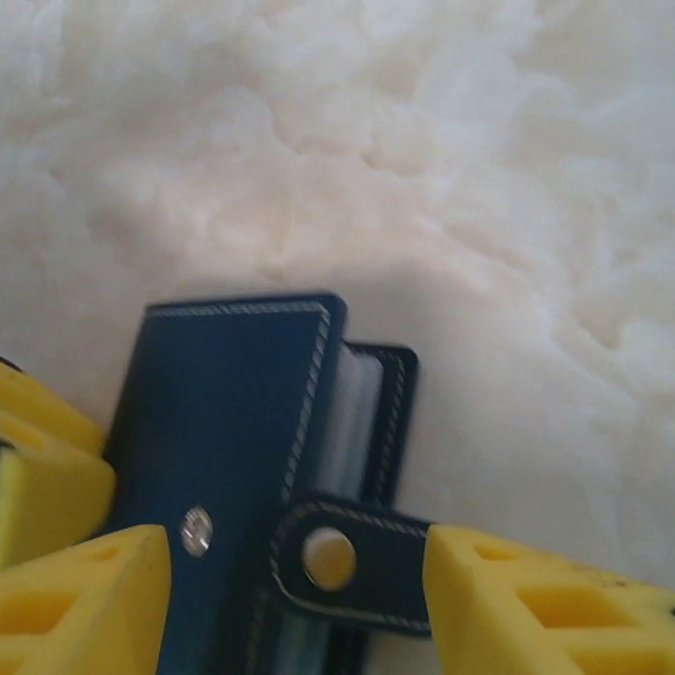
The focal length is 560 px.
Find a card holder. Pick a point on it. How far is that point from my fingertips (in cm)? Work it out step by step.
Where the fingertips would meet: pixel (297, 552), depth ≈ 9.3 cm
Card holder: pixel (217, 446), depth ≈ 12.0 cm
Forward = object depth - fingertip depth = 12.0 - 9.3 = 2.7 cm
Right of the fingertips ≈ -1.7 cm
Down from the fingertips ≈ -1.3 cm
Straight-line distance = √(forward² + right² + down²) = √(2.7² + (-1.7)² + (-1.3)²) = 3.4 cm
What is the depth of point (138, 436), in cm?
13.8
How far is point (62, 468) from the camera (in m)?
0.116
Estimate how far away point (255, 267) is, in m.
0.166
